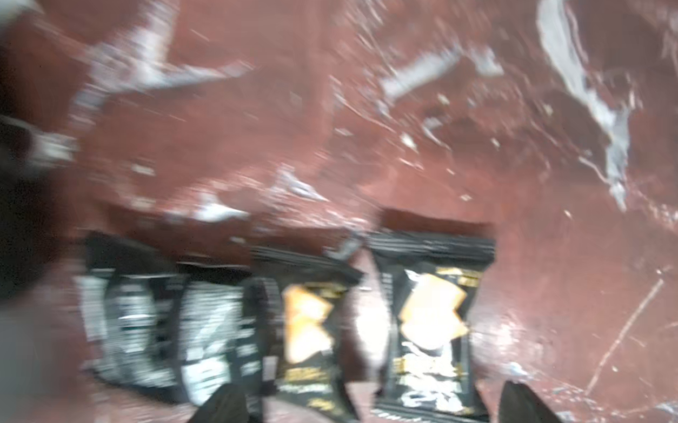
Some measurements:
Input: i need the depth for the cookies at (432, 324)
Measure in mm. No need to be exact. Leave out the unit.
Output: 157
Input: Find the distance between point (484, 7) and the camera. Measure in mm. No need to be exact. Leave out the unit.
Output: 139
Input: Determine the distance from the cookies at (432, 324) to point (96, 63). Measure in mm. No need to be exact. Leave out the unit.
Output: 194
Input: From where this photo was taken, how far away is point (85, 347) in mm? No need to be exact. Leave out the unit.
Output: 225
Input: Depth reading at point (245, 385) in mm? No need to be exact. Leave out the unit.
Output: 176
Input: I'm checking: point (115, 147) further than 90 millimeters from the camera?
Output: yes
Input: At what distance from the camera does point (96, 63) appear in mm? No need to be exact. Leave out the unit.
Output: 183
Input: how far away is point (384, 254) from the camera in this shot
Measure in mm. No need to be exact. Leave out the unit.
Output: 161
